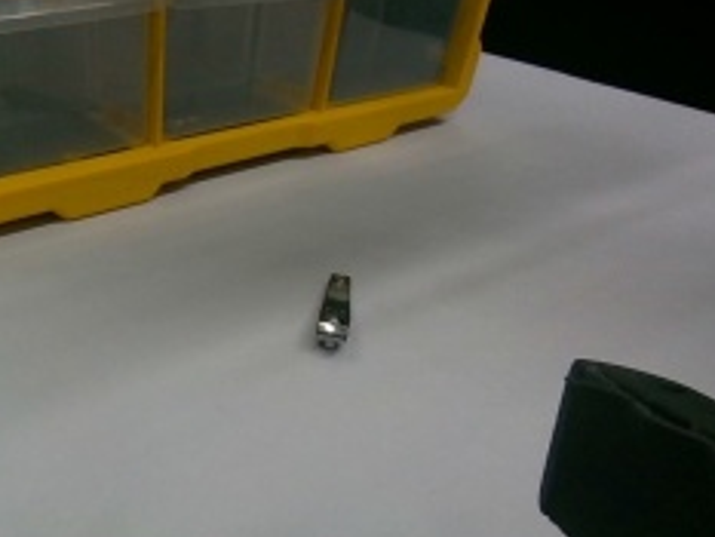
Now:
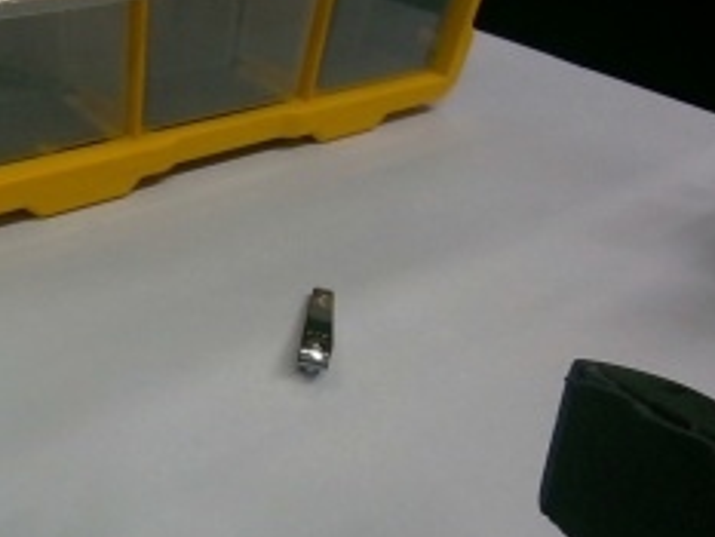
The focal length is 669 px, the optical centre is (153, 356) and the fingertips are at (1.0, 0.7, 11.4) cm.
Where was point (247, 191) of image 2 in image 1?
[265, 195]
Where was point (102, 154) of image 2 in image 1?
[126, 160]
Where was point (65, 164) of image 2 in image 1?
[91, 168]
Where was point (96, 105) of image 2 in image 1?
[118, 119]
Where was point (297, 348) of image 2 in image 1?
[316, 322]
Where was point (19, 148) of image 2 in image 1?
[47, 156]
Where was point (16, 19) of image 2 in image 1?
[46, 30]
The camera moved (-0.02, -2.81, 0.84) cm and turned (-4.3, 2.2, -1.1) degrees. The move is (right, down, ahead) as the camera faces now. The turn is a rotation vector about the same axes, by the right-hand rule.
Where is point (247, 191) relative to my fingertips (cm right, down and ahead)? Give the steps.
Same point in image 1: (265, 195)
Lens distortion: small
With the camera's turn undone = (265, 195) rotated by (4.3, -2.2, 1.1) degrees = (244, 144)
Shift in y = 144 - 191 = -47 px
Pixels from centre = 144 - 356 = -212 px
Depth = (focal length × move down - pixels from centre × move ahead) / shift = (669 × (-2.81) - (-212) × 0.84) / (-47) = (-1879.89 - (-178.08)) / (-47) = -1701.81 / (-47) = 36.2 cm
Right of the camera = (x - centre x) × depth / focal length = (247 - 153) × 36.2 / 669 = 5.1 cm
Down from the camera = (y - centre y) × depth / focal length = (191 - 356) × 36.2 / 669 = -8.9 cm
From the fingertips = (right, down, depth) - fingertips = (5.1, -8.9, 36.2) - (1.0, 0.7, 11.4) = (4.1, -9.6, 24.8) cm
Is that point where the fingertips would close? no
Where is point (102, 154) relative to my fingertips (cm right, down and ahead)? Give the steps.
Same point in image 1: (126, 160)
Lens distortion: small
With the camera's turn undone = (126, 160) rotated by (4.3, -2.2, 1.1) degrees = (104, 103)
Shift in y = 103 - 154 = -51 px
Pixels from centre = 103 - 356 = -253 px
Depth = (focal length × move down - pixels from centre × move ahead) / shift = (669 × (-2.81) - (-253) × 0.84) / (-51) = (-1879.89 - (-212.52)) / (-51) = -1667.37 / (-51) = 32.7 cm
Right of the camera = (x - centre x) × depth / focal length = (102 - 153) × 32.7 / 669 = -2.5 cm
Down from the camera = (y - centre y) × depth / focal length = (154 - 356) × 32.7 / 669 = -9.9 cm
From the fingertips = (right, down, depth) - fingertips = (-2.5, -9.9, 32.7) - (1.0, 0.7, 11.4) = (-3.5, -10.6, 21.3) cm
Is that point where the fingertips would close? no
